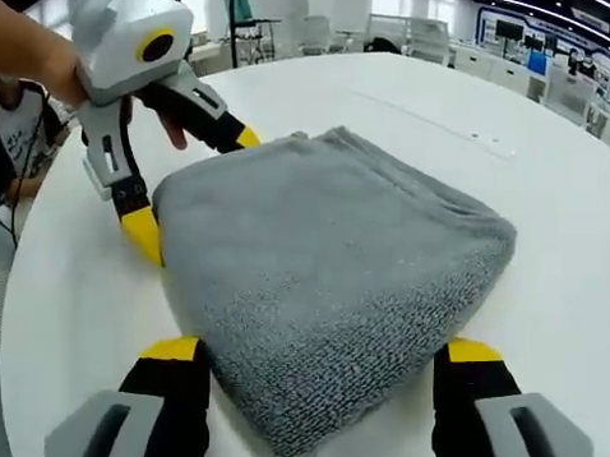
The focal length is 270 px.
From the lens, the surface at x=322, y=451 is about 0.090m away.
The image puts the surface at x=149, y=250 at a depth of 0.155m.
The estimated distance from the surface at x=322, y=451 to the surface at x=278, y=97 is 0.477m.
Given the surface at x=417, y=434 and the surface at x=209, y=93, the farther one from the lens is the surface at x=209, y=93.
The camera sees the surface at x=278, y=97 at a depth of 0.433m.
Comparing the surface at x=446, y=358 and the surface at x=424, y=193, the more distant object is the surface at x=424, y=193.
